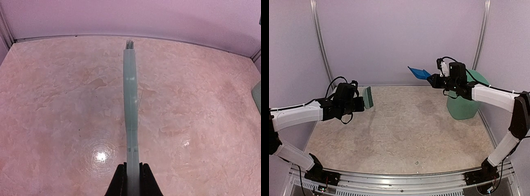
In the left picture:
Prompt: what is distance of the brush at pixel 130,106 to the camera
[1] 7.9 in [2] 4.1 in [3] 2.1 in [4] 1.1 in
Response: [2]

Prompt: closest to cam between pixel 204,168 and pixel 178,21?
[1] pixel 178,21 [2] pixel 204,168
Response: [2]

Prompt: Determine whether pixel 78,122 is located at a distance greater than 25 in from the camera.
[1] No [2] Yes
Response: [1]

Prompt: I need to know if pixel 21,104 is closer than 5.2 in to the camera.
[1] Yes [2] No
Response: [2]

Prompt: Guess how far pixel 252,144 is from the lens.
[1] 5.9 in [2] 25.6 in [3] 2.8 in [4] 12.3 in
Response: [4]

Prompt: For this image, is pixel 135,17 less than 9 in away from the camera?
[1] Yes [2] No
Response: [2]

